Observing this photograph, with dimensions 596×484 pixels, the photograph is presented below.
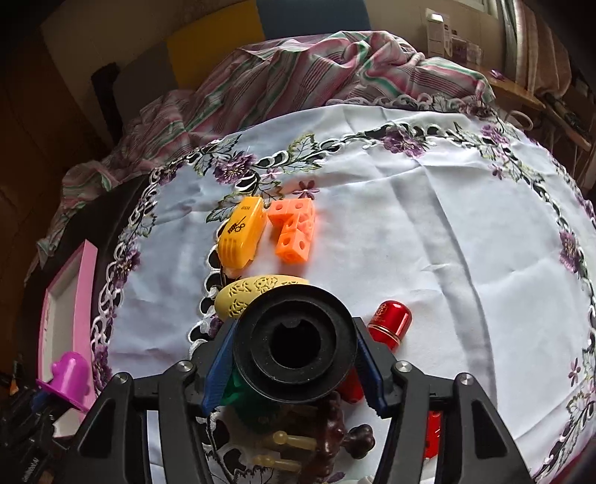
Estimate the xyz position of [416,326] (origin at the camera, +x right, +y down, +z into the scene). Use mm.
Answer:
(91, 49, 147)

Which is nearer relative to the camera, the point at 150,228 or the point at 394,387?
the point at 394,387

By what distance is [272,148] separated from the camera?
0.299 meters

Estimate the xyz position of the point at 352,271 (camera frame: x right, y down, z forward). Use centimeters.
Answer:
(4.9, 0.9, 18.3)

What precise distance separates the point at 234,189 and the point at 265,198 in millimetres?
50

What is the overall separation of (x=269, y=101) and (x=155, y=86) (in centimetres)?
65.9

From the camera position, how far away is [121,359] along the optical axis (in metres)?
0.176

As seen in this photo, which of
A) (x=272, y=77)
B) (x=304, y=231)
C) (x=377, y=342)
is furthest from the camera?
(x=272, y=77)

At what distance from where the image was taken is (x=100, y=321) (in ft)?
0.682

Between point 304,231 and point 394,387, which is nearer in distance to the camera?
point 394,387

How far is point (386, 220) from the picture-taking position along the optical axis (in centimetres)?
19.9

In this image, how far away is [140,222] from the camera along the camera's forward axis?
0.287m

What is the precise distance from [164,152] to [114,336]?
0.492m

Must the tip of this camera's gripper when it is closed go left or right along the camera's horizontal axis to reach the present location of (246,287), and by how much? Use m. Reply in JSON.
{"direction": "left", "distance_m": 0.035}

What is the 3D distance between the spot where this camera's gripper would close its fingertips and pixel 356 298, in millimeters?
63

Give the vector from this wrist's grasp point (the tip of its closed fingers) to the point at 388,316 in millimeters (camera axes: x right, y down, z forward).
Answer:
(60, 0, 6)

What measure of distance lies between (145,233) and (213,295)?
0.545 ft

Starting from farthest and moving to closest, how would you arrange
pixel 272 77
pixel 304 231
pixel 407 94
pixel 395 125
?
pixel 272 77, pixel 407 94, pixel 395 125, pixel 304 231

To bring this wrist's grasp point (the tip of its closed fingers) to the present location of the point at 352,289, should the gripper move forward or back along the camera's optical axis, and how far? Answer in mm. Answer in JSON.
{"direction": "forward", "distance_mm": 46}

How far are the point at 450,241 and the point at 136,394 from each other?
237mm

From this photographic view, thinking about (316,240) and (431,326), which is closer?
(431,326)

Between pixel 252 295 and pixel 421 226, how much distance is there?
0.160 metres

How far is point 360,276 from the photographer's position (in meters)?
0.179

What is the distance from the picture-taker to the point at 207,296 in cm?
19.9

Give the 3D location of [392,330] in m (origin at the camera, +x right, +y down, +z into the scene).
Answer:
(0.062, 0.044, 0.129)

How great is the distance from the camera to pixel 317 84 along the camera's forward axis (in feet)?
1.135

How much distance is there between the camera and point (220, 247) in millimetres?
194
